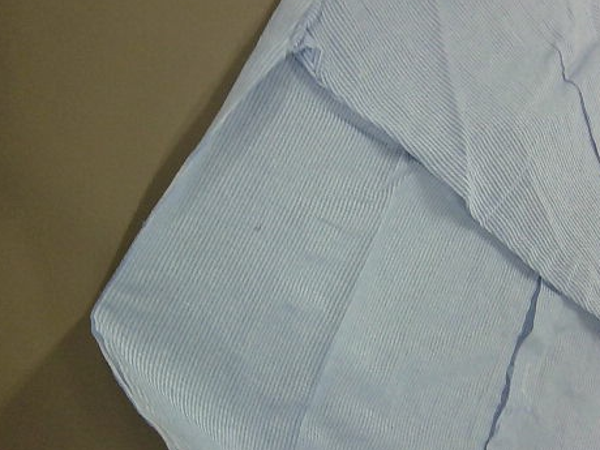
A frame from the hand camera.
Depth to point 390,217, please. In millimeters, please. about 370 mm
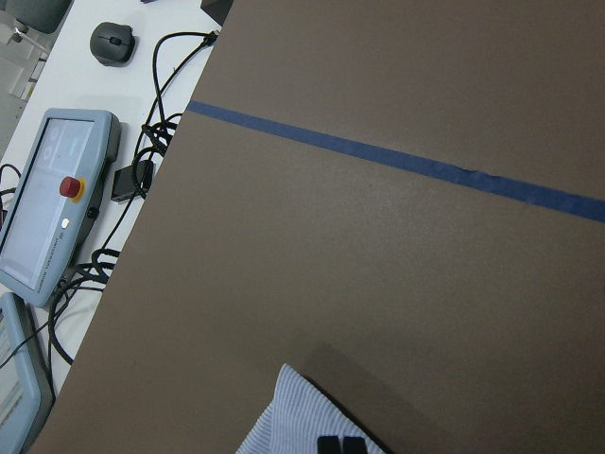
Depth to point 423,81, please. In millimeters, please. about 274 mm
